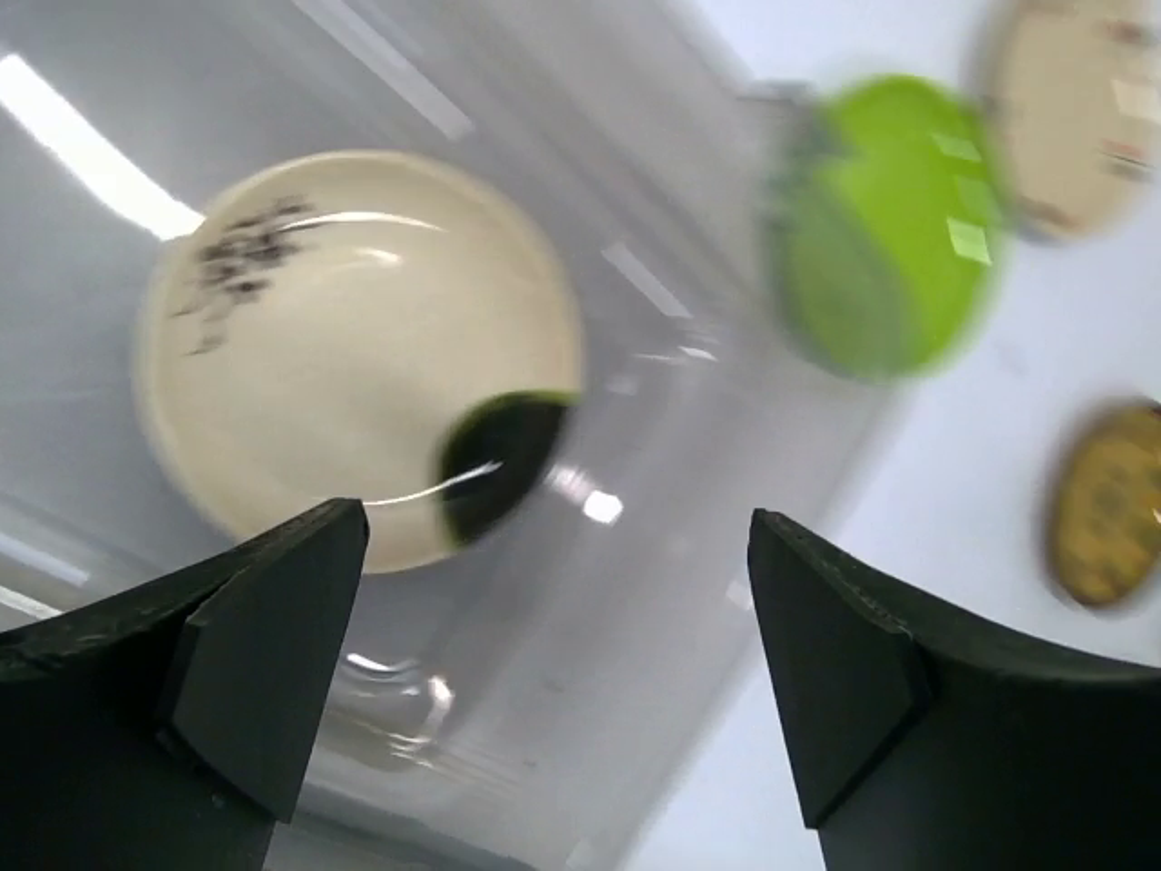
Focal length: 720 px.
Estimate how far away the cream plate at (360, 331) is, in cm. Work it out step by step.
Physical size ≈ 14.9 cm
Edges: (148, 301), (567, 408)
Apparent size = sqrt((567 - 148)^2 + (408 - 301)^2) = 432 px
Distance from the camera = focal length * physical size / apparent size = 720 * 14.9 / 432 = 24.8 cm
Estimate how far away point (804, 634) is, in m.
0.112
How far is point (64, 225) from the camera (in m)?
0.229
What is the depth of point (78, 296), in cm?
23.4
